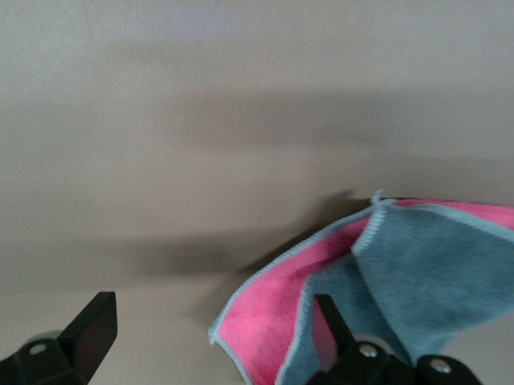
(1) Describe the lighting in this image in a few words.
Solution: Dim, with soft shadows
(2) How far forward of the tool tip is the towel at <394, 273>, along the tool axis? Use inches.
Solution: Estimated 1.3 inches.
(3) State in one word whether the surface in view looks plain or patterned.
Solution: Plain
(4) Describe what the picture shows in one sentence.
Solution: A blue and pink cloth lies crumpled on a plain, pale surface, with black gripper fingers visible at the bottom edge.
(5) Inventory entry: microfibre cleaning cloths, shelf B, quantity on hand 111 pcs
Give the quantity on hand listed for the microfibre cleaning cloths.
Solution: 111 pcs
